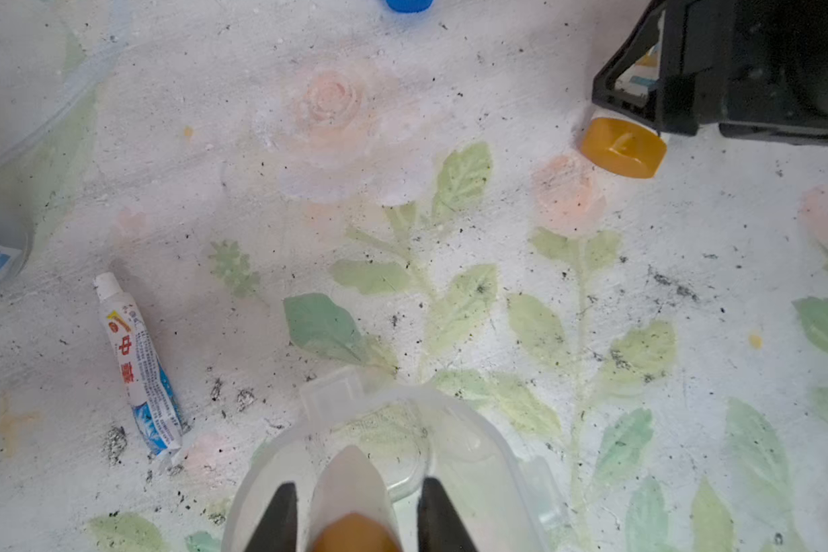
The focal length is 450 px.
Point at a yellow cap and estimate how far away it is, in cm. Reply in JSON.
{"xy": [626, 148], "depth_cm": 25.9}
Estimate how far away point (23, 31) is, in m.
0.288
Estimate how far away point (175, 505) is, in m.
0.235
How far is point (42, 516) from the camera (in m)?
0.233
